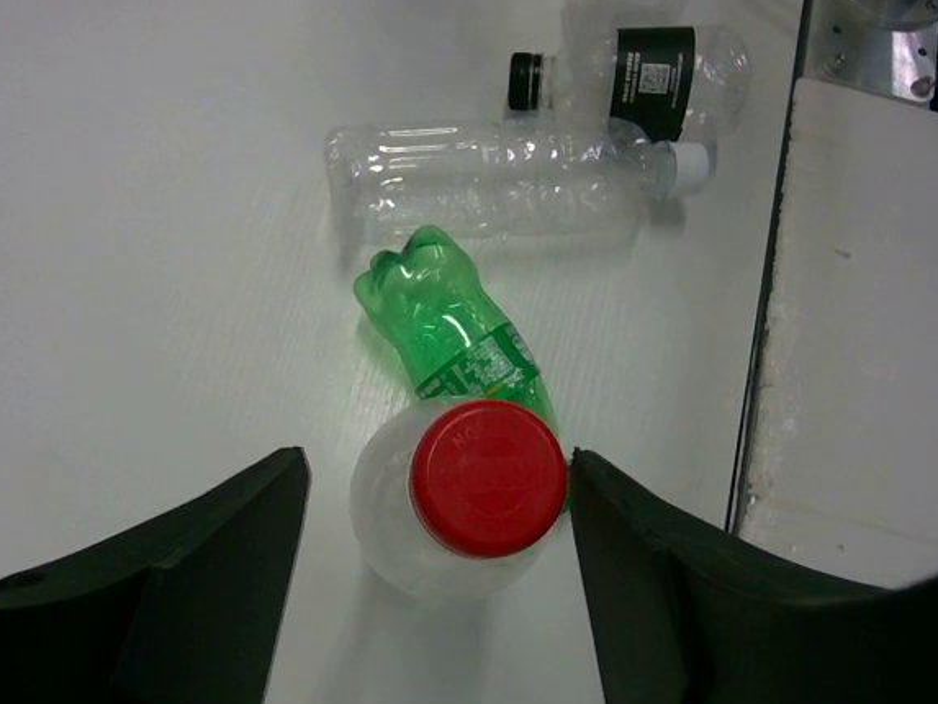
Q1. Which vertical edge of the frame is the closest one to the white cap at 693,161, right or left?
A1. right

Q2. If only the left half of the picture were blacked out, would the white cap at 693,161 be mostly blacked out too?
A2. no

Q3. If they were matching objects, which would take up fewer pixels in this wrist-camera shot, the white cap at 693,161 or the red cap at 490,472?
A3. the white cap

